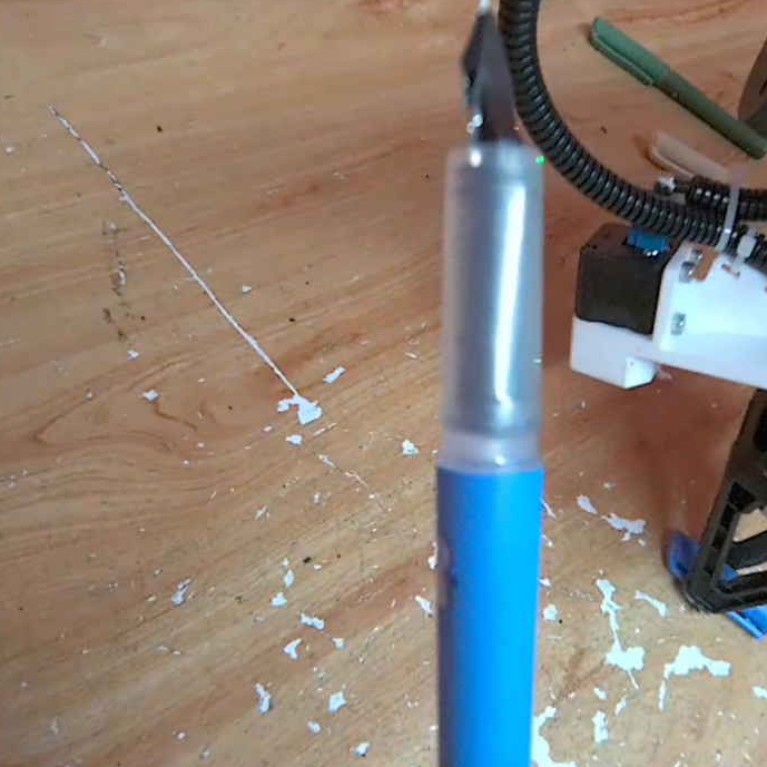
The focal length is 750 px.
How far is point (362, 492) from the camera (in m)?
0.297
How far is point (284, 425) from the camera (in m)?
0.299
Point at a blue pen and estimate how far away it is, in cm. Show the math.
Position in the image: (491, 482)
Opposite edges: (439, 560), (539, 560)
Apparent size = 539 − 439 = 100 px
Physical size ≈ 1.1 cm
Distance = focal length × physical size / apparent size = 750 × 1.1 / 100 = 8.3 cm
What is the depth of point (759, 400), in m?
0.274
